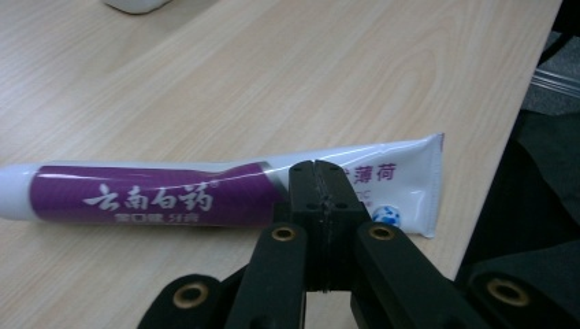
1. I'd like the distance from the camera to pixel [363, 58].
20.1 centimetres
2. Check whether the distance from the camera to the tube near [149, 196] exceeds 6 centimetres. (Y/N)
Y
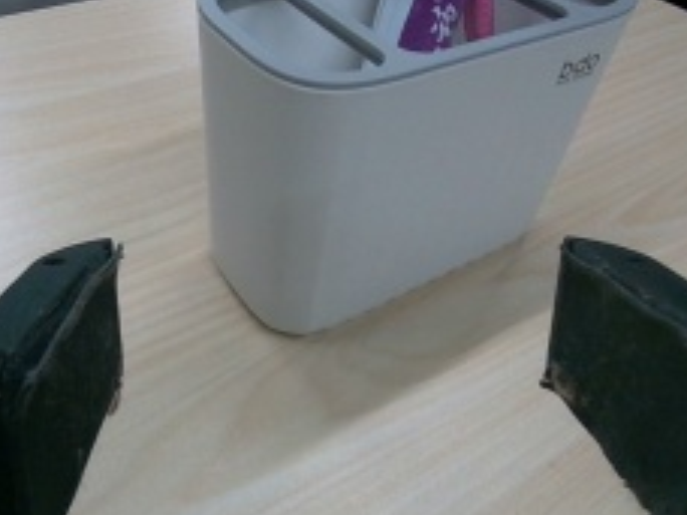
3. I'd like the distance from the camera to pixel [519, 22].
23.8 centimetres
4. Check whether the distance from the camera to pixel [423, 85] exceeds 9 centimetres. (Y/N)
Y
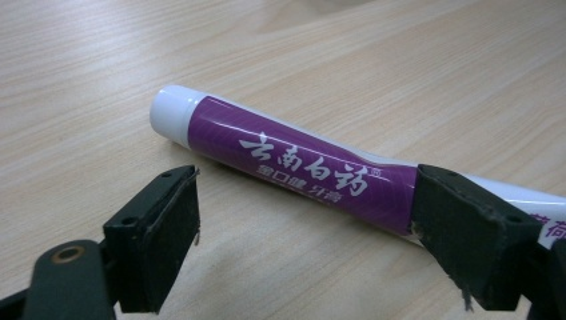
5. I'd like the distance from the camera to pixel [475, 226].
6.7 centimetres
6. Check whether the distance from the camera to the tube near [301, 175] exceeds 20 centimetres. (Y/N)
N
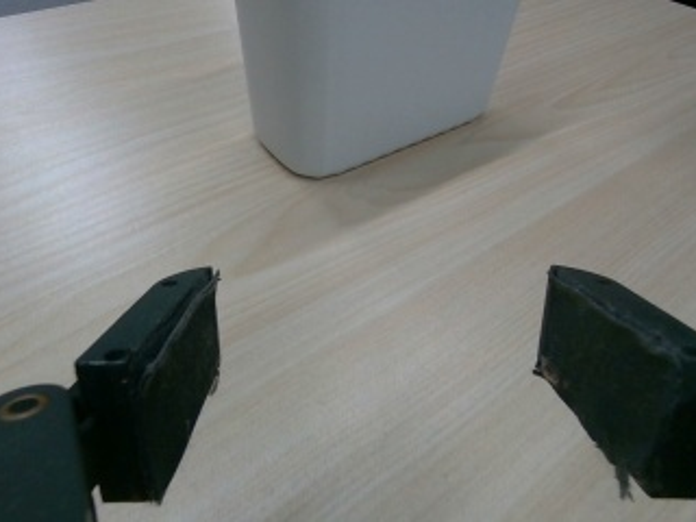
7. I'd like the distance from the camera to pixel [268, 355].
17.9 centimetres
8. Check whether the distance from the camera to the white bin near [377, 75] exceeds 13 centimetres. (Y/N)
Y
